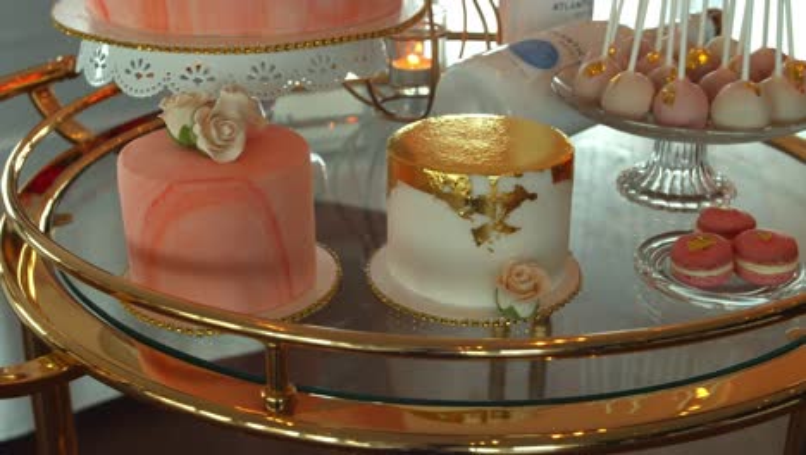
is the pink marble cake at pixel (x=221, y=221) thinner than 0.1 m across
Answer yes or no. -> No.
is the pink macaron at pixel (x=765, y=257) thinner than 0.028 m across
Answer yes or no. -> No.
Need depth of the pink macaron at pixel (x=765, y=257) from the camera. -> 1.21 m.
If I drew a straight line from the pink marble cake at pixel (x=221, y=221) to the white scalloped cake stand at pixel (x=229, y=68), how long would it be? -> 0.16 m.
